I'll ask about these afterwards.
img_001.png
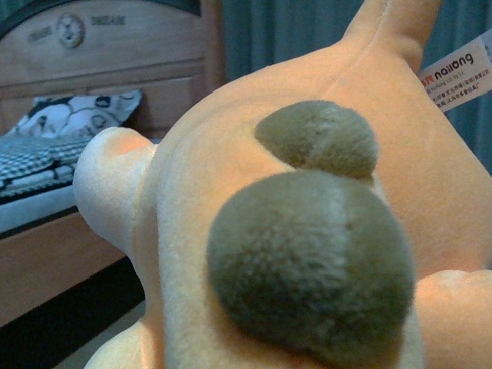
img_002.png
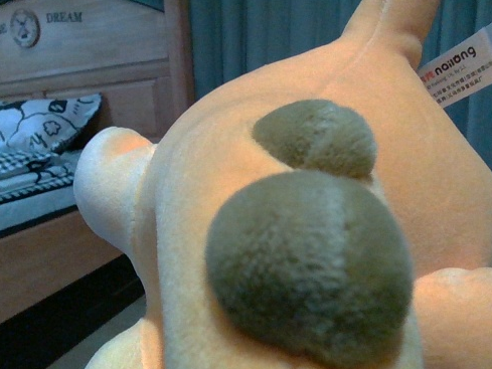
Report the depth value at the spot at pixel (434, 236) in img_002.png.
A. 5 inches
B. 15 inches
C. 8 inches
A
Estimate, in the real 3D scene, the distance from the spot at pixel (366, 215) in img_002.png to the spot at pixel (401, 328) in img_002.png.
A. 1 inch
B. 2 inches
A
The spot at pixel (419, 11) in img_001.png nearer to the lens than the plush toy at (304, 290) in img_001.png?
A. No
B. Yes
A
